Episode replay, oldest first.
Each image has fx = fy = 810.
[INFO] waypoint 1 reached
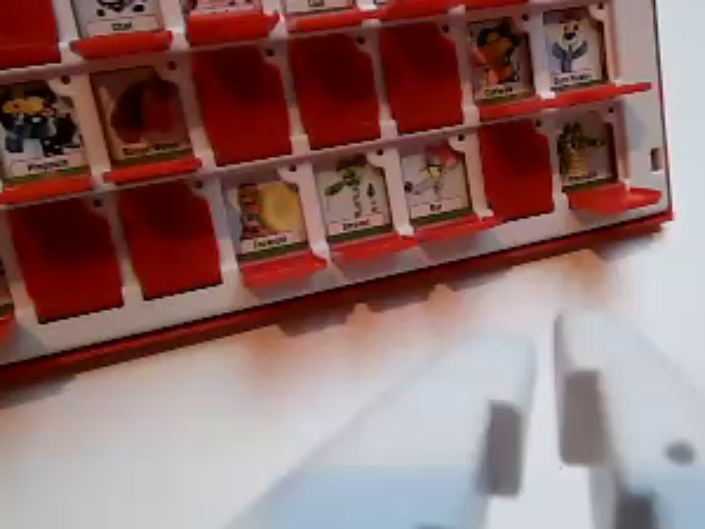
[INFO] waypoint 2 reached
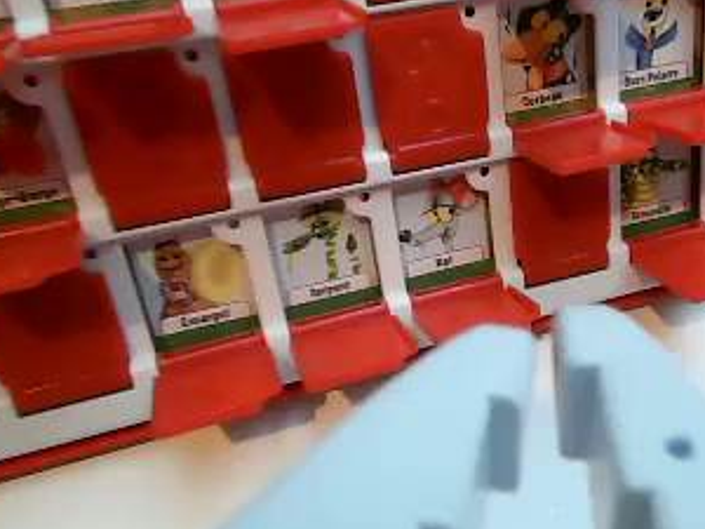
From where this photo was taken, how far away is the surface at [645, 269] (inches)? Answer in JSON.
{"answer_in": 8.4}
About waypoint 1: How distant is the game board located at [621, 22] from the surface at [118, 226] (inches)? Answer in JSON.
{"answer_in": 7.6}
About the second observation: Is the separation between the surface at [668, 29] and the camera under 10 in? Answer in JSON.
{"answer": true}
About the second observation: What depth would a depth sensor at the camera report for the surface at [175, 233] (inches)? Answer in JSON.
{"answer_in": 7.7}
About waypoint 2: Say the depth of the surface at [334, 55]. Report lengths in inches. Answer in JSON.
{"answer_in": 7.1}
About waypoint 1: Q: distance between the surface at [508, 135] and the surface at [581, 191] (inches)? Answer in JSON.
{"answer_in": 1.5}
